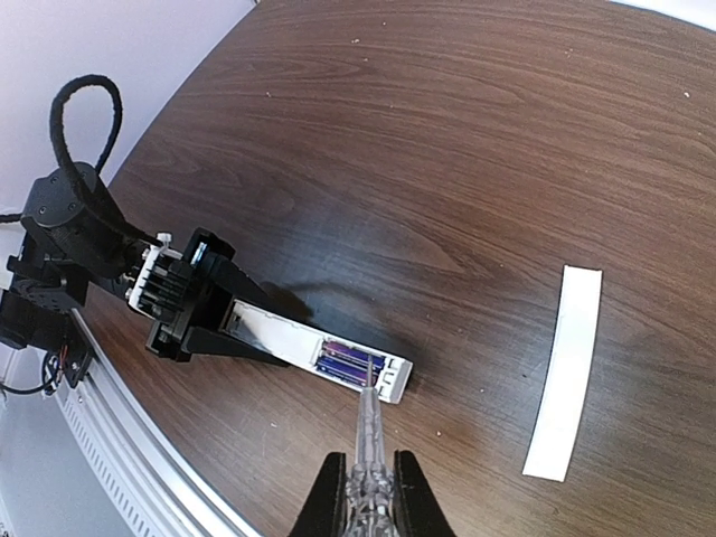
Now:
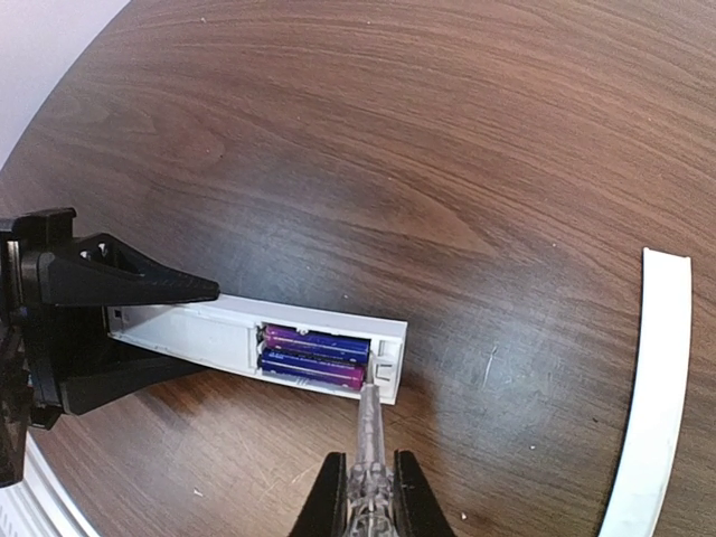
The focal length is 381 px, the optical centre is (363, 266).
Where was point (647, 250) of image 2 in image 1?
[567, 266]
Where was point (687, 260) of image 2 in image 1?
[599, 272]
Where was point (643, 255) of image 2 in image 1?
[564, 270]
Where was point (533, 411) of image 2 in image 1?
[482, 367]
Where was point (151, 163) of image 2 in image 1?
[240, 210]
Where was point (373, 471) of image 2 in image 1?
on the gripper
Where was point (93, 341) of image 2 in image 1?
[213, 325]
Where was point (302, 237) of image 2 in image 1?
[347, 263]
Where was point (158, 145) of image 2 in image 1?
[244, 197]
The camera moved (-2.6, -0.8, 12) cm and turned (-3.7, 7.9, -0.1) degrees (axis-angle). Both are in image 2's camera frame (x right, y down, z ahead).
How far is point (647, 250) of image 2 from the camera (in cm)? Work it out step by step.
In image 1: (567, 266)
Lens distortion: too large to triangulate
Depth ≈ 15.2 cm
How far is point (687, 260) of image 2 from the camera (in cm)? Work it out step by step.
In image 1: (599, 272)
Lens distortion: too large to triangulate
Depth ≈ 14.4 cm
